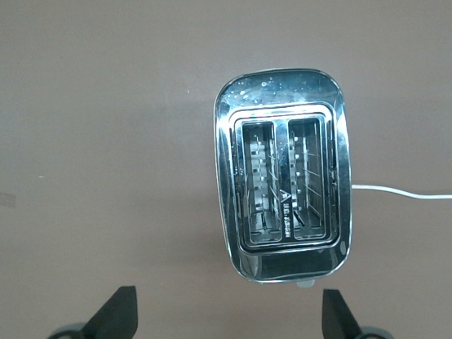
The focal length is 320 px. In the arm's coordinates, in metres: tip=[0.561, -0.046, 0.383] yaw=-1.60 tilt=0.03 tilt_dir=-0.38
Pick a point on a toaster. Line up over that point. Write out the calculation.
Toaster: pixel (281, 98)
Where the gripper would land: (240, 216)
Offset right in the picture ≈ 0.047 m
Offset up in the picture ≈ 0.133 m
Picture right, in the arm's axes = (cos(yaw), sin(yaw)) = (cos(-1.60), sin(-1.60)) = (-0.029, -1.000)
Picture up, in the arm's axes = (-sin(yaw), cos(yaw)) = (1.000, -0.029)
Move = offset right × picture right + offset up × picture up = 0.047 × (-0.029, -1.000) + 0.133 × (1.000, -0.029) = (0.132, -0.051) m
Target = tip + move = (0.561, -0.046) + (0.132, -0.051) = (0.693, -0.097) m
Distance to move = √(0.132² + (-0.051)²) = 0.142 m
Lined up before the move (within 0.02 m)? 0.142 ≥ 0.02, so no
